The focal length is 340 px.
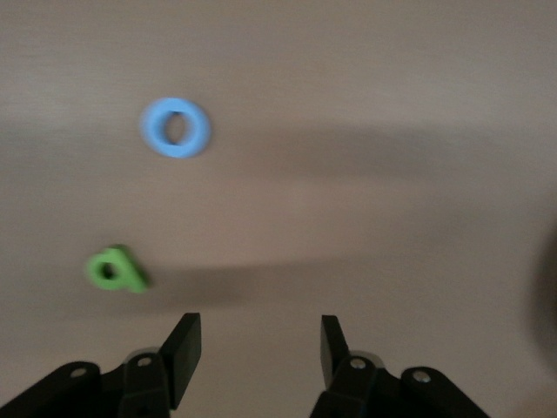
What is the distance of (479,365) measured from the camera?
0.265m

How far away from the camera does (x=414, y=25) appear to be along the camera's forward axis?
200 millimetres

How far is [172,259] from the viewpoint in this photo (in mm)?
215

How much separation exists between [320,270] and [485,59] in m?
0.170

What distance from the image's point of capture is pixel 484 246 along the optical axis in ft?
0.789

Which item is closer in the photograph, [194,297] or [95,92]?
[95,92]

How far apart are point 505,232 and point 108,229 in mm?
269

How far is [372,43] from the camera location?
0.199 meters

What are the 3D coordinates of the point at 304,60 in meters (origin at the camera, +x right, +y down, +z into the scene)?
(0.013, -0.089, 0.197)

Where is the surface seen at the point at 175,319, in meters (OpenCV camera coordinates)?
(-0.071, 0.071, 0.224)

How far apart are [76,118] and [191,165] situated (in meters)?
0.068

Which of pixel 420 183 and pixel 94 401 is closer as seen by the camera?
pixel 94 401

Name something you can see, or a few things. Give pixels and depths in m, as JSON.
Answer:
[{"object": "green letter", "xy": [115, 267], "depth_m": 0.209}]

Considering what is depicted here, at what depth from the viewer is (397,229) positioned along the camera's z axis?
0.750 feet

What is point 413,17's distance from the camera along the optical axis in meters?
0.198

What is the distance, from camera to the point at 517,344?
0.868 ft

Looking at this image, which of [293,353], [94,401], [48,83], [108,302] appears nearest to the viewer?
[94,401]

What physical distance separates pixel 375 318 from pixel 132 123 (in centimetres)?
20.6
